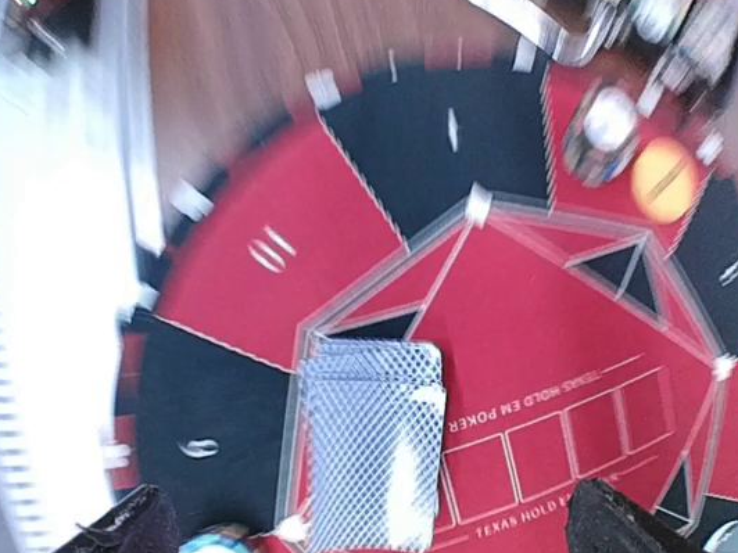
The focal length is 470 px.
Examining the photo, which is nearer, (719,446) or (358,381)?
(358,381)

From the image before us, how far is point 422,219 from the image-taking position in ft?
0.834

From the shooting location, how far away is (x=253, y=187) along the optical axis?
0.822ft

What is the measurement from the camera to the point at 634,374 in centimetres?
25.2

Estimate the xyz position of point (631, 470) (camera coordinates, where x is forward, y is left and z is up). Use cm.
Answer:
(24.6, -16.4, -12.2)

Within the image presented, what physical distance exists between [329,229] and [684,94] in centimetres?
25.2

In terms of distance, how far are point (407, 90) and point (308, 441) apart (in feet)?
0.672

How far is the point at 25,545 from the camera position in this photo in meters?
0.216

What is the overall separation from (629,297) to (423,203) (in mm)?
139

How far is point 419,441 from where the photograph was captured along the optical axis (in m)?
0.206

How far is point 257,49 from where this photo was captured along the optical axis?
0.860 feet

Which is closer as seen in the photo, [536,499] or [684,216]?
[536,499]

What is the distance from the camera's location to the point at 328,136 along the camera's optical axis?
25.6 centimetres

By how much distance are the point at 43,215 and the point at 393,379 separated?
229 mm

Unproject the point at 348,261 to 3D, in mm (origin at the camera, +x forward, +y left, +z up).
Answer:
(250, 11, 8)

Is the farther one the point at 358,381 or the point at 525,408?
the point at 525,408

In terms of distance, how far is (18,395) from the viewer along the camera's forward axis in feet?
0.747

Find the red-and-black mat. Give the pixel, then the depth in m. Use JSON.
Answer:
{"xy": [249, 201], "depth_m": 0.250}
